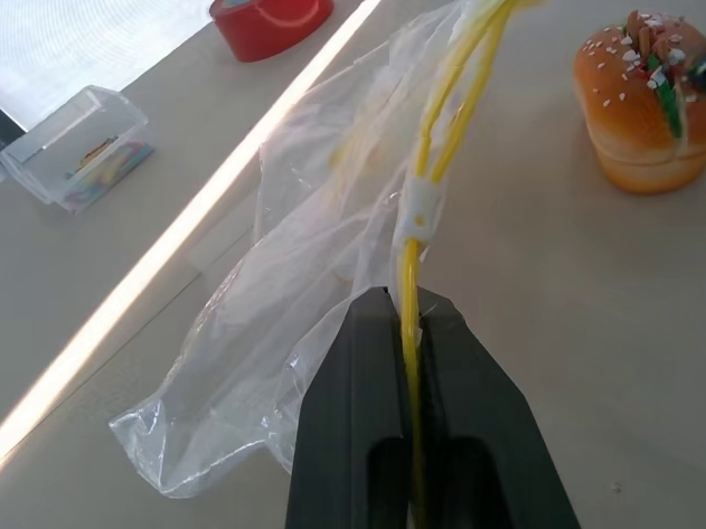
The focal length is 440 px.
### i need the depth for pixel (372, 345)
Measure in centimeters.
approximately 7.1 centimetres

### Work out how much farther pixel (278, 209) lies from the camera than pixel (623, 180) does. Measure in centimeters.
approximately 8.2 centimetres

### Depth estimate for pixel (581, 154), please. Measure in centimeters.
approximately 19.4 centimetres

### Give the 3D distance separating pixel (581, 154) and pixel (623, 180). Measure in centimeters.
approximately 2.8 centimetres

